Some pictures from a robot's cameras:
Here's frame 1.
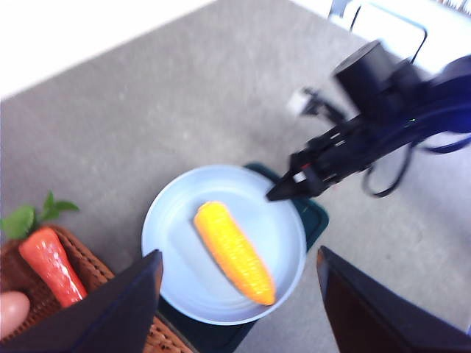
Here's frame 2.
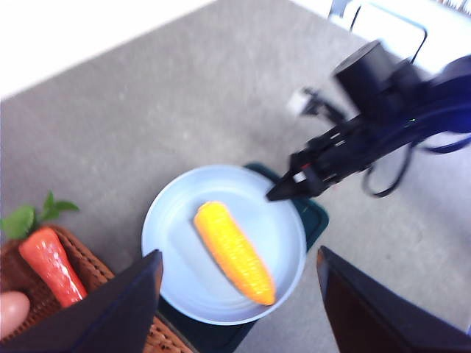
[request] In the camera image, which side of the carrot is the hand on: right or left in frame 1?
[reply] Right.
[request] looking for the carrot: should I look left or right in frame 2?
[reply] Left.
